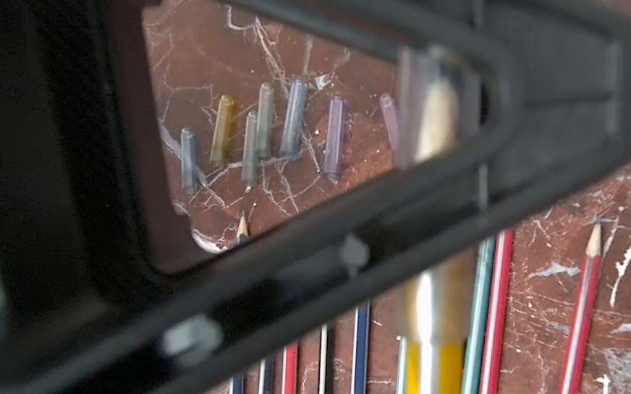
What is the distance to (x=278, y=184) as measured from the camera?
319 millimetres

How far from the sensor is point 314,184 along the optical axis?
0.986ft

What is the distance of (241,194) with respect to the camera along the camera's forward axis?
0.337 m

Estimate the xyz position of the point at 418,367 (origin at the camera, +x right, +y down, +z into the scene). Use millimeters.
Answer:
(14, 22, 66)

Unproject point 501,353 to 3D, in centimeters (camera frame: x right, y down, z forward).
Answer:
(8.1, 6.4, 19.8)

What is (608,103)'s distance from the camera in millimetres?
46

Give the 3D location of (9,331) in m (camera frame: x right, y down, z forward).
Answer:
(-0.026, 0.011, 0.049)

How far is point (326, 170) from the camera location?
0.297 metres

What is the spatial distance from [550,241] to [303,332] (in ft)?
0.611

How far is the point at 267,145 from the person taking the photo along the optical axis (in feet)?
1.091

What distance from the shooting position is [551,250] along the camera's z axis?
0.200 m

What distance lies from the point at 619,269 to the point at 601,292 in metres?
0.011

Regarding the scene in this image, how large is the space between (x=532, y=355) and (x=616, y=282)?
46 millimetres

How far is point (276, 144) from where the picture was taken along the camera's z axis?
1.089 feet

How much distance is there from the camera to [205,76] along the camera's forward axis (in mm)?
403

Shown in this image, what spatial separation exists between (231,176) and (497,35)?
310 millimetres
